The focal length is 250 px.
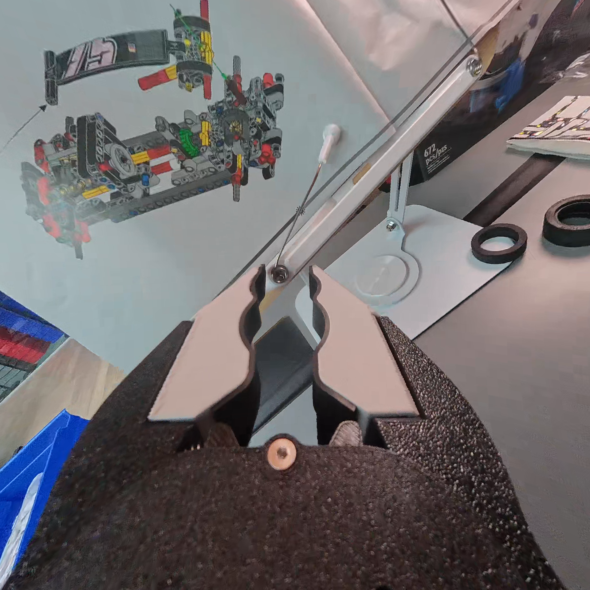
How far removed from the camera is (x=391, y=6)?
144 millimetres

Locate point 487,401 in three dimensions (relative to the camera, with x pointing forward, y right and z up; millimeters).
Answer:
(195, 152, -84)

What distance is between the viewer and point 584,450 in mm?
157

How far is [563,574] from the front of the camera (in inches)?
5.43

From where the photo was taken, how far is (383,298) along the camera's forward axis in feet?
0.94

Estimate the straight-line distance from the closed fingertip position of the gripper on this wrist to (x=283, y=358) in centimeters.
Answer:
20.4

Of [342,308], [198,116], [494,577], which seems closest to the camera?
[494,577]

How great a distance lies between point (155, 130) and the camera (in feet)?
0.47

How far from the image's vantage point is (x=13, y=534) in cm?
31.1

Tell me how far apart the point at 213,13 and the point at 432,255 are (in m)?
0.28

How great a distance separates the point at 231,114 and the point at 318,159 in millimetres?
57

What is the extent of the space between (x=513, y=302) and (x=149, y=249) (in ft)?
0.98

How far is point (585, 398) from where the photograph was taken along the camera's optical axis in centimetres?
16.9

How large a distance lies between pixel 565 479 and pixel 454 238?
0.732ft

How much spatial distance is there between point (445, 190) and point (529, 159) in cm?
8.7

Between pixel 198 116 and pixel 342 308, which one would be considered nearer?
pixel 342 308

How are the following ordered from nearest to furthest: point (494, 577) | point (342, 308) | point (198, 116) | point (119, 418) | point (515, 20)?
point (494, 577) < point (119, 418) < point (342, 308) < point (198, 116) < point (515, 20)

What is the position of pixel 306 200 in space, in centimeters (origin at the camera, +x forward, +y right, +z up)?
(16.3, 0.7, 6.2)

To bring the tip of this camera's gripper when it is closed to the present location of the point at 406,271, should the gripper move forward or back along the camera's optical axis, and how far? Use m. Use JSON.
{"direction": "forward", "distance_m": 0.135}

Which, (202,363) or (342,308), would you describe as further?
(342,308)

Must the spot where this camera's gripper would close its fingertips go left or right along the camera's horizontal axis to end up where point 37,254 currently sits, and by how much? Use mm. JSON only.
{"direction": "left", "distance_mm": 153}

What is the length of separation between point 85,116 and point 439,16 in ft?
0.69

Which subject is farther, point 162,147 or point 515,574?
point 162,147

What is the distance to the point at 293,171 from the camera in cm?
15.9

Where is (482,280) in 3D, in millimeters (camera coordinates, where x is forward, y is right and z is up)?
(243, 184, 14)

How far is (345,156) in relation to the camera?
6.25 inches

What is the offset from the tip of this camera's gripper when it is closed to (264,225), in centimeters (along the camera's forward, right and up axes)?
(1.0, -2.0, 3.1)
